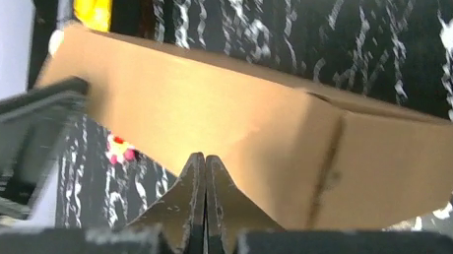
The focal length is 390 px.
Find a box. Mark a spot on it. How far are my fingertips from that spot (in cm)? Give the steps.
Where the fingertips would meet: pixel (205, 160), depth ≈ 14.9 cm
Box: pixel (327, 158), depth ≈ 14.9 cm
Ahead = object depth − fingertip depth = 14.9 − 14.9 = 0.0 cm
Right of the fingertips ≈ 4.7 cm
Down from the fingertips ≈ -0.1 cm
Total distance = √(ahead² + right² + down²) = √(0.0² + 4.7² + (-0.1)²) = 4.7 cm
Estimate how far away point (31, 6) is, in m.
0.79
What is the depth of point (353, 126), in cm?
15.2
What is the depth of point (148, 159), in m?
0.56
